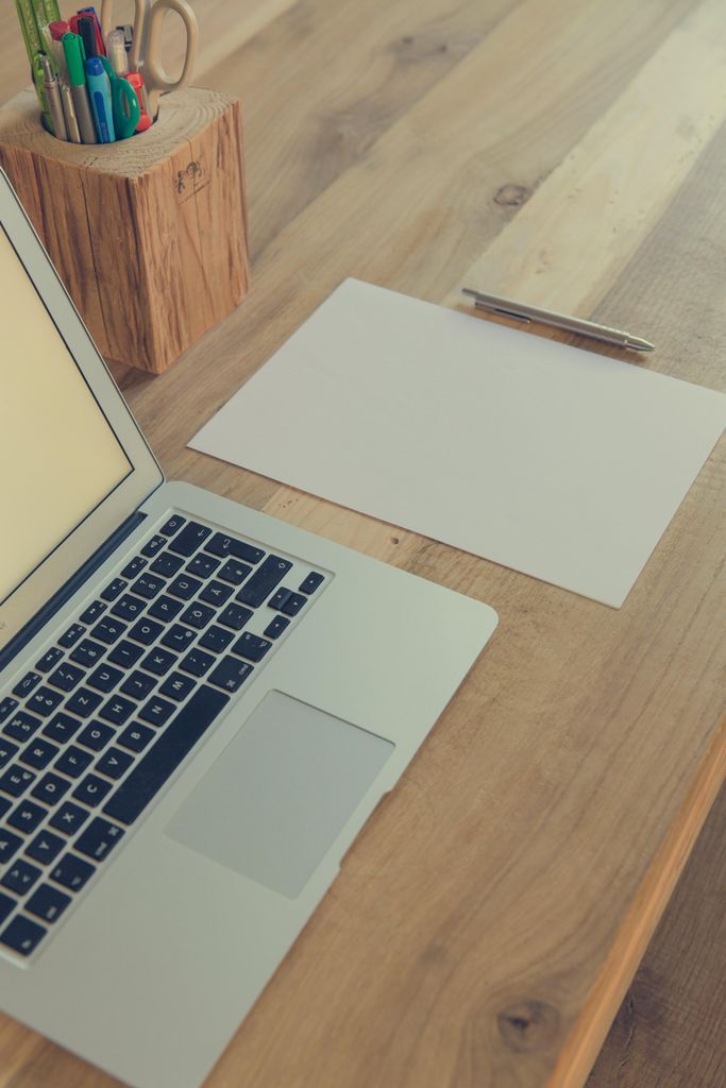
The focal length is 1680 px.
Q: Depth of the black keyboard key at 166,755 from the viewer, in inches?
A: 33.0in.
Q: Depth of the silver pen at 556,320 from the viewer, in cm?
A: 109.2cm.
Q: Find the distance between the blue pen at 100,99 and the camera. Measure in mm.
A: 975mm.
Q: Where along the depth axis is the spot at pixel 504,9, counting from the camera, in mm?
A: 1395mm.
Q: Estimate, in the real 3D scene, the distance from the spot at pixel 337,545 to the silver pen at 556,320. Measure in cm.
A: 25.3cm.
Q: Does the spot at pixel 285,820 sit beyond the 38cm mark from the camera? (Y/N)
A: Y.
